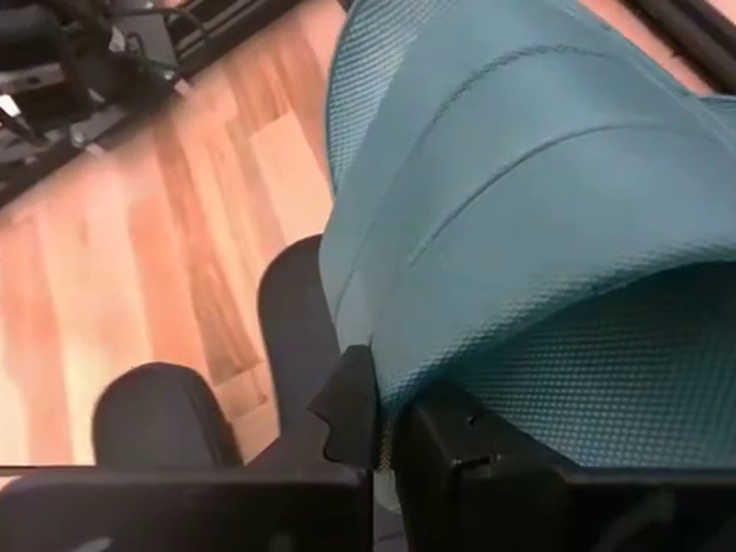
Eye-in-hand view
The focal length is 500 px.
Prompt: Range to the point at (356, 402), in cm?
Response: About 7.6 cm from the camera.

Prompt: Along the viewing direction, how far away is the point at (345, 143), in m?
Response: 0.141 m or so.

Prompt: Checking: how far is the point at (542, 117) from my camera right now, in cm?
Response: 9.2 cm, roughly.

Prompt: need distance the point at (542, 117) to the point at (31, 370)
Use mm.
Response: The distance is about 453 mm.

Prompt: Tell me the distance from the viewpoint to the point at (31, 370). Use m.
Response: 0.399 m.

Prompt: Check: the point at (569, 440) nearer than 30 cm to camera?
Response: yes

